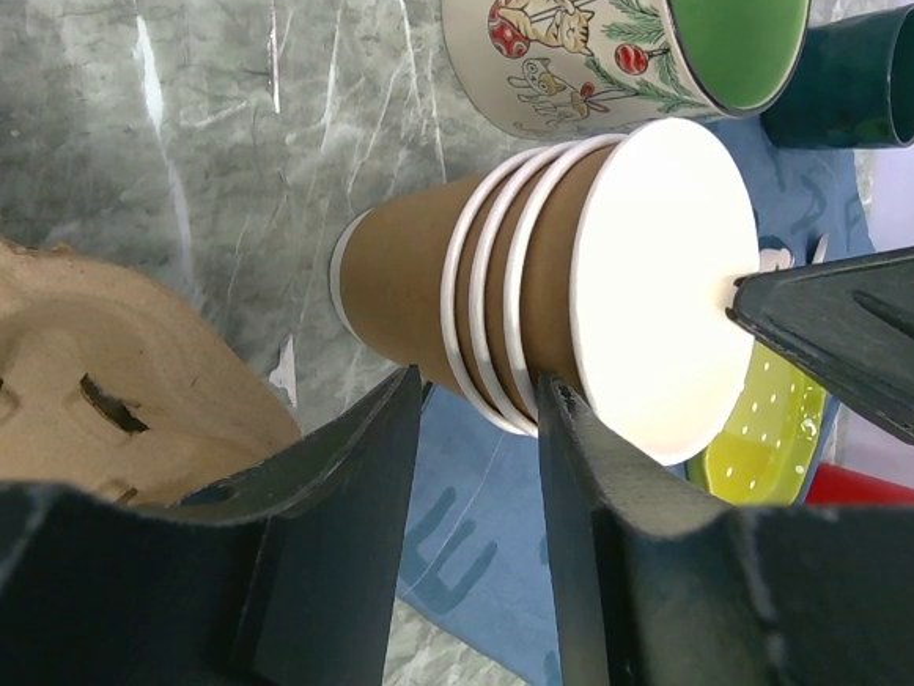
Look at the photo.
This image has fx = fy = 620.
What's the sideways correction so the jaws line up with the cup @ <858, 92>? I need it in cm. Use a full sentence. Taken left-right from the claw, the cup @ <858, 92> is located 22.8 centimetres to the right.
how far do the fingers have to go forward to get to the cup @ <858, 92>
I need it in cm. Use a full sentence. Only counting the approach direction, the cup @ <858, 92> is forward of the fingertip plane by 27.4 centimetres.
